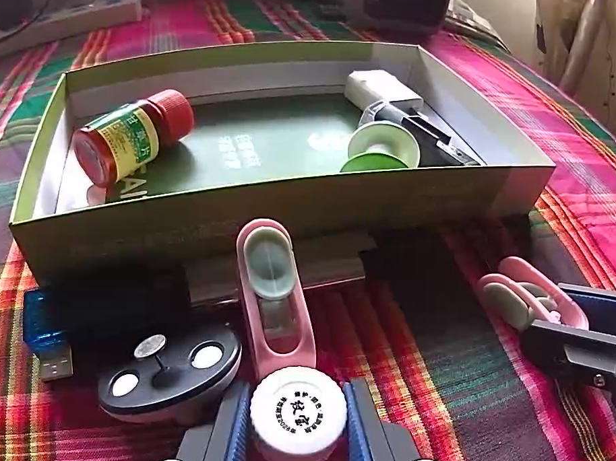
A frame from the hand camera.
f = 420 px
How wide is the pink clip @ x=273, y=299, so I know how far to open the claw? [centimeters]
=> 1.8 centimeters.
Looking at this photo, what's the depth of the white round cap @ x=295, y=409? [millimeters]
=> 109 millimeters.
